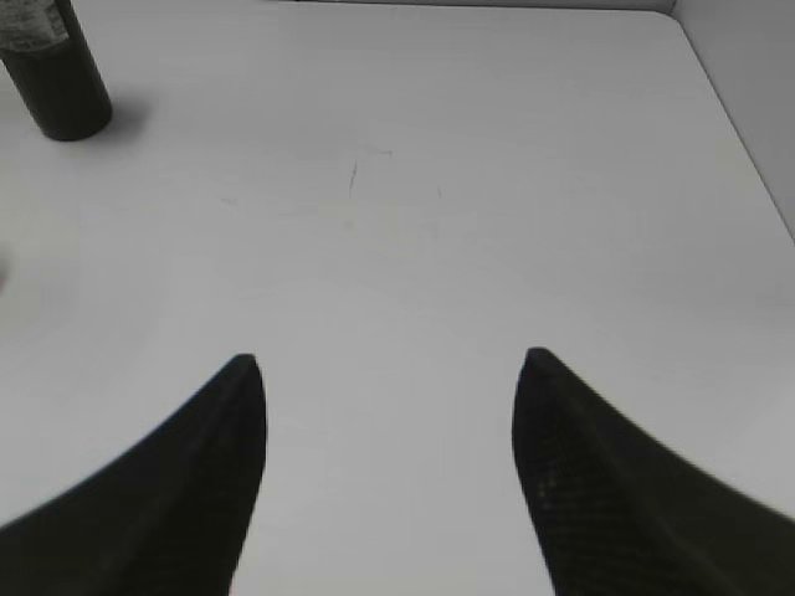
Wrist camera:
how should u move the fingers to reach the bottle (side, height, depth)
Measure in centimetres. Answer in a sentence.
That's 23.6cm to the left, 3.7cm up and 36.0cm forward.
